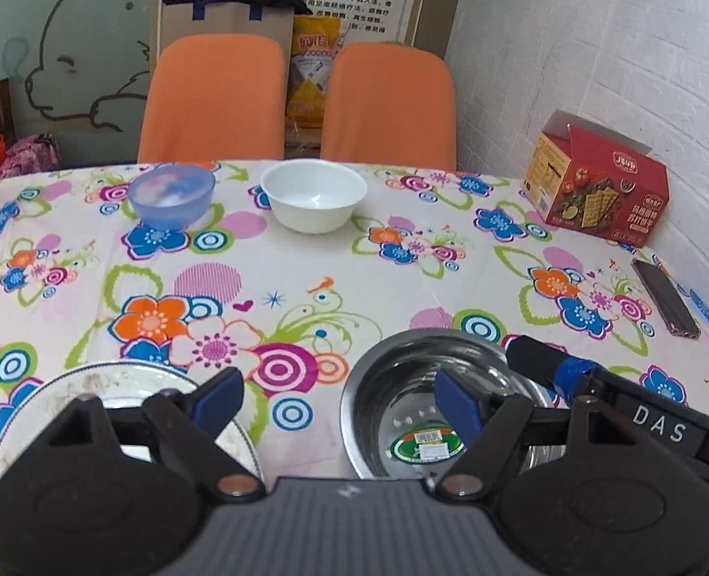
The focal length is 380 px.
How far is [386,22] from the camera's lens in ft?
3.82

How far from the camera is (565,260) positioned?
46.3cm

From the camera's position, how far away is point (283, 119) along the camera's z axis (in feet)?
2.84

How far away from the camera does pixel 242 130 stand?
2.764ft

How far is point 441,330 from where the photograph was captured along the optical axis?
271 mm

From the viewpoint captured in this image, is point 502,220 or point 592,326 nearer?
point 592,326

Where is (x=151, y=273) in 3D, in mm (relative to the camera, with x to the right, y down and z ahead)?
(-196, -13, 331)

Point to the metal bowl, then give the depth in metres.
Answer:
[423, 401], 0.275 metres

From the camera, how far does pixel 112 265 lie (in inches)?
12.94

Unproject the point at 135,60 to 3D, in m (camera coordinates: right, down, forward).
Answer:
(-0.842, -0.866, 1.092)

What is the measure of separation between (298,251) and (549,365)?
0.943ft

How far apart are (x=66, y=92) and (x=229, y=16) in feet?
2.66

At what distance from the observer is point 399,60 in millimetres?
893

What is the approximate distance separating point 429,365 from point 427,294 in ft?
0.37

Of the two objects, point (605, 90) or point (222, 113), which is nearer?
point (605, 90)

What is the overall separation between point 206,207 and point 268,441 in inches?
10.45

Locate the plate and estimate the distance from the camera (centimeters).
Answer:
[136, 386], 21.2 centimeters

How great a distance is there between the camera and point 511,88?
0.92 metres

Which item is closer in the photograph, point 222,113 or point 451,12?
point 222,113
